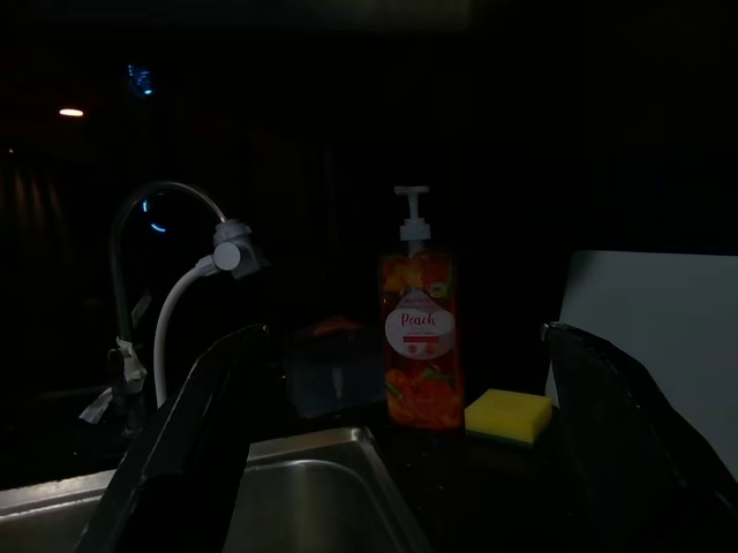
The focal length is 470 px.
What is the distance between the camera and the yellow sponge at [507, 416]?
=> 47cm
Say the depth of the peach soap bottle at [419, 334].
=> 49cm
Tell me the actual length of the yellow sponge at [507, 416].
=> 9cm
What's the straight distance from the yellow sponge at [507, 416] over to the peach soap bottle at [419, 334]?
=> 12cm
